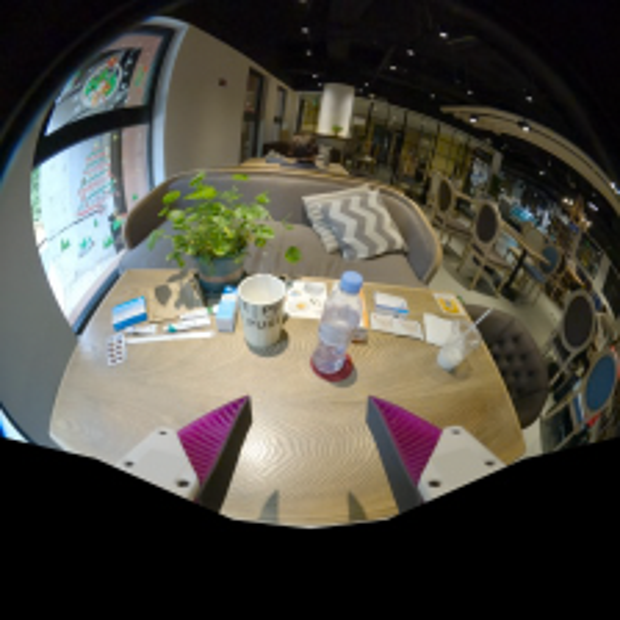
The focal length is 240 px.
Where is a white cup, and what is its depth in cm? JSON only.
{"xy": [258, 316], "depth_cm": 43.1}
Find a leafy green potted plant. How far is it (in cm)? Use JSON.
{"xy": [217, 231], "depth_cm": 47.8}
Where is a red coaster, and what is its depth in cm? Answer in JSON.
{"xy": [347, 366], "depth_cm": 49.4}
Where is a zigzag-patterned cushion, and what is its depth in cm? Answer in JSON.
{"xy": [363, 228], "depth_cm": 124.9}
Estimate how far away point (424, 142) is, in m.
4.549
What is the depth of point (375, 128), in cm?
459.1
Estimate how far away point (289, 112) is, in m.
4.432
